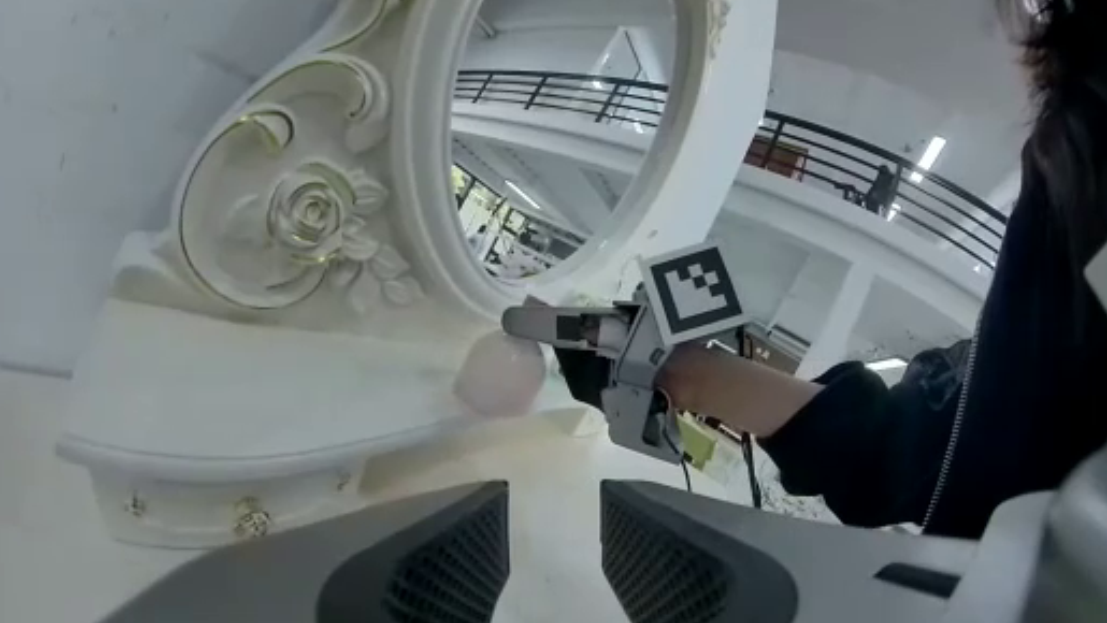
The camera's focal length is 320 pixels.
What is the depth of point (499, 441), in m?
0.399
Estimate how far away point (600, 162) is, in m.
3.449
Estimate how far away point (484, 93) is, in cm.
456.1
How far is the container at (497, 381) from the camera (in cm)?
28.1
